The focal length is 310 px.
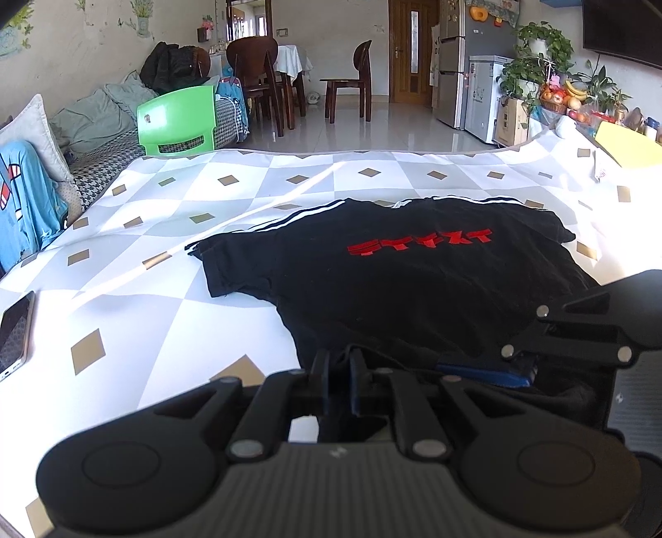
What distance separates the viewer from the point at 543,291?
0.323 metres

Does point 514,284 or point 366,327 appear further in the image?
point 514,284

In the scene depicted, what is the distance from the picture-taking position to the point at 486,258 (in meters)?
0.381

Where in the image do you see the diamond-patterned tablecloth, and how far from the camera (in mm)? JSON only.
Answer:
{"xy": [206, 198], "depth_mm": 648}

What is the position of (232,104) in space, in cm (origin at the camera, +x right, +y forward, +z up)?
(-67.9, 167.4, 118.6)

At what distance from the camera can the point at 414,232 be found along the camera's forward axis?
434mm

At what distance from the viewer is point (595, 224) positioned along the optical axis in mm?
476

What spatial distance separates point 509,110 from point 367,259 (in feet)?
6.939

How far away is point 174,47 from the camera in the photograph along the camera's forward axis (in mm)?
1506

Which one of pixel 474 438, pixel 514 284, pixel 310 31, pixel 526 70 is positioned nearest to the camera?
pixel 474 438

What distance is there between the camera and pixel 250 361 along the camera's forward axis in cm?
27.7

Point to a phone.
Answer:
(15, 331)

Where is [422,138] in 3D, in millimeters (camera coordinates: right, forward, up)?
(689, 2211, 1187)

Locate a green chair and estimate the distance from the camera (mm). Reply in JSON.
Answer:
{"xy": [178, 120], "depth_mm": 806}

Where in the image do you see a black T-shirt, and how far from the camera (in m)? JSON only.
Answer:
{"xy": [413, 282], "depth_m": 0.346}

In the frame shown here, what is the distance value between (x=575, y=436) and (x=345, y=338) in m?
0.237

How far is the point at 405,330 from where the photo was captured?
292 millimetres

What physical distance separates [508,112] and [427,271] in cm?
210.1

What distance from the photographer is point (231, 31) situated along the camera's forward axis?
125.64 inches

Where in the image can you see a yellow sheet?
(629, 145)

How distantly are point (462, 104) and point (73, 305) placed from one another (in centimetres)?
310.6
